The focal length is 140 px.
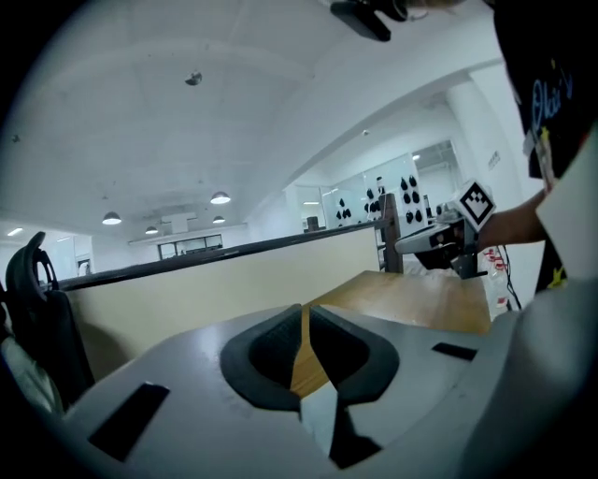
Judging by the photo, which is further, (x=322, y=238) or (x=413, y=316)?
(x=322, y=238)

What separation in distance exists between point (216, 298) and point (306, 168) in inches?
95.78

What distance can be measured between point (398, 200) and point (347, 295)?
120.27 inches

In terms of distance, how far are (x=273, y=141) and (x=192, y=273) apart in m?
3.183

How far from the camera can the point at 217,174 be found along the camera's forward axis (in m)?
3.497

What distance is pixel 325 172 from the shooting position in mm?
3961

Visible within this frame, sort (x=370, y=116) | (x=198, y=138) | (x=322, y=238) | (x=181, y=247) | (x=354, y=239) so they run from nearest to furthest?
(x=322, y=238)
(x=354, y=239)
(x=370, y=116)
(x=198, y=138)
(x=181, y=247)

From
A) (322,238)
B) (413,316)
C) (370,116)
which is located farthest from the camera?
(370,116)

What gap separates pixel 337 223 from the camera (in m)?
4.014

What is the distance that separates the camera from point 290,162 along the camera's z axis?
2.393m

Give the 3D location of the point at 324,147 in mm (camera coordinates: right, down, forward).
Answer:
(314, -1238, 1708)

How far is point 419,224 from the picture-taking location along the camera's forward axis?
7.858 feet

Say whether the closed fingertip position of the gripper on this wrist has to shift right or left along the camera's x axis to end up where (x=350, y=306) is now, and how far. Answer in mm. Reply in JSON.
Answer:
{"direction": "right", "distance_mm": 169}

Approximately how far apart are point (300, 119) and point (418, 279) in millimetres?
2642

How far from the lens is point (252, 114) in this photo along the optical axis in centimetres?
203.8

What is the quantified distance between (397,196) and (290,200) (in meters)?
2.436

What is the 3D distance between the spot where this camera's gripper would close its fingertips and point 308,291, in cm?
47.8

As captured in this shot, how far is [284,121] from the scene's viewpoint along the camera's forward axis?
2243 millimetres

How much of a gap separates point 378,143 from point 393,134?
1.334 feet

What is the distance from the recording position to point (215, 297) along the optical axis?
36.9cm

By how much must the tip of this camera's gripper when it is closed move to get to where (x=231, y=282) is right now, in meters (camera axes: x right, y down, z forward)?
(-0.227, 0.084, 0.292)

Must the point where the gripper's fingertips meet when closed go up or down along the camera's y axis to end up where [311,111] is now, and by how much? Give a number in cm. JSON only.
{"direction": "up", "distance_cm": 198.4}

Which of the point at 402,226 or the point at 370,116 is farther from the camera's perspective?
the point at 402,226

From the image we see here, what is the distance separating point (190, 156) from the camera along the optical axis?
2.492 meters

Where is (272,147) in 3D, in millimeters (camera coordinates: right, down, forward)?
(-634, -1976, 2715)

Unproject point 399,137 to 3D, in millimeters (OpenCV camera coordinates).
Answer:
(2067, -2141, 2232)

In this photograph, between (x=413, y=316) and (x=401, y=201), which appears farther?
(x=401, y=201)
